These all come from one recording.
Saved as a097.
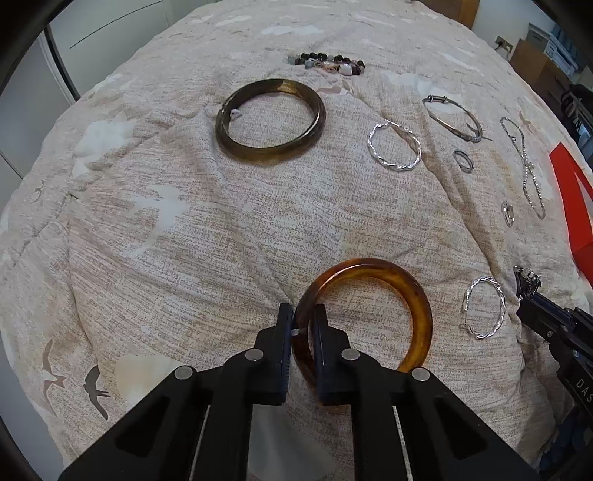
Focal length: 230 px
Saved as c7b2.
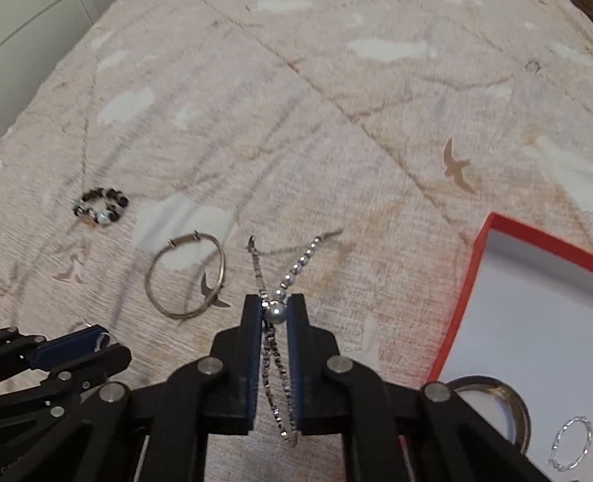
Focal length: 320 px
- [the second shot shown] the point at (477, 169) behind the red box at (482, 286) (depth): 3.6 centimetres
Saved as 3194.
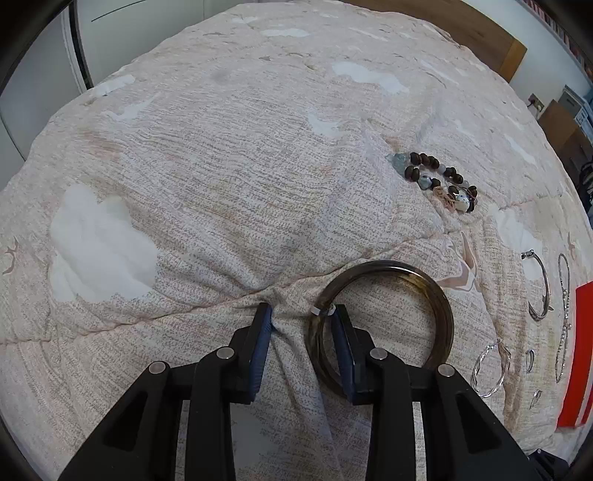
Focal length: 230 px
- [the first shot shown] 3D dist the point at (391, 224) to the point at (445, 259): 3.9 centimetres
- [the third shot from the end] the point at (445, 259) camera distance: 11.3 centimetres
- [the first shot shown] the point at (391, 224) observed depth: 11.9 centimetres
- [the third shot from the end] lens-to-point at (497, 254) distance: 11.0 centimetres
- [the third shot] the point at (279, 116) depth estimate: 14.2 centimetres
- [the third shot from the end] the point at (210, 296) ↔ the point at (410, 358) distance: 10.6 centimetres
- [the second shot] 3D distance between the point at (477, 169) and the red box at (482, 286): 9.6 centimetres
